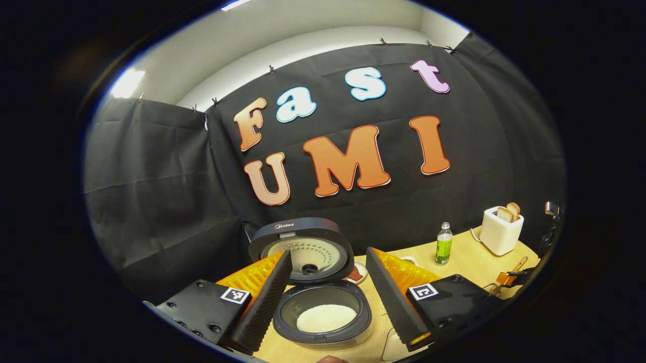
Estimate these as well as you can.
How far off is point (210, 190) from point (338, 102)?
A. 1.44 metres
B. 0.44 metres
C. 0.65 metres
D. 0.97 metres
Answer: D. 0.97 metres
Estimate depth: point (235, 198).
A. 1.00 metres
B. 0.30 metres
C. 0.55 metres
D. 1.84 metres
Answer: A. 1.00 metres
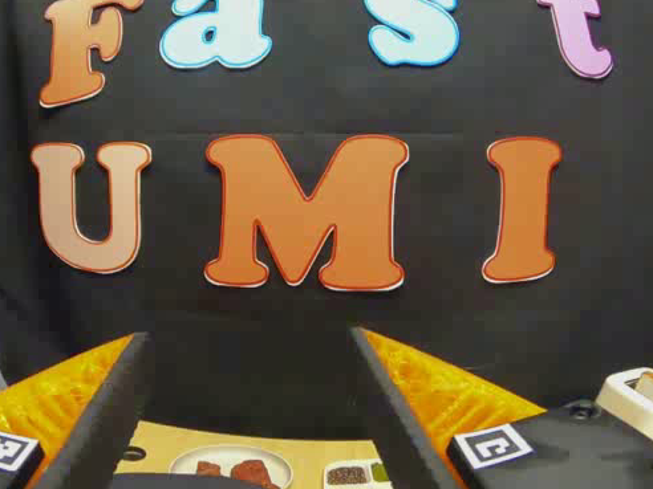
How far off is point (82, 105) from point (12, 183)?
A. 0.65 metres
B. 0.30 metres
Answer: B. 0.30 metres
Estimate depth: point (165, 247).
A. 0.51 metres
B. 0.76 metres
Answer: B. 0.76 metres
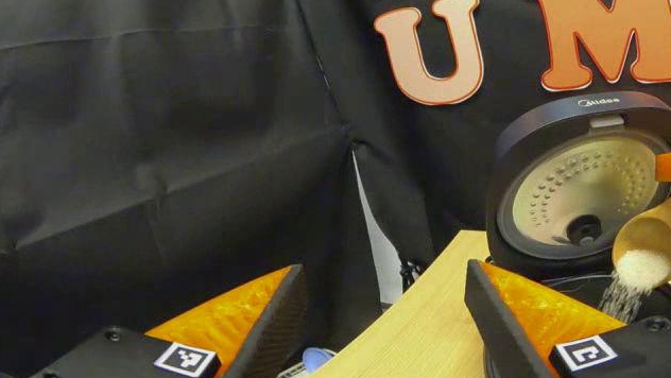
How far off is the rice cooker at pixel (545, 270) from point (652, 45)?
A. 1.24 metres
B. 0.57 metres
Answer: B. 0.57 metres
Estimate depth: point (370, 319).
A. 0.66 metres
B. 0.16 metres
C. 0.33 metres
D. 1.33 metres
Answer: D. 1.33 metres
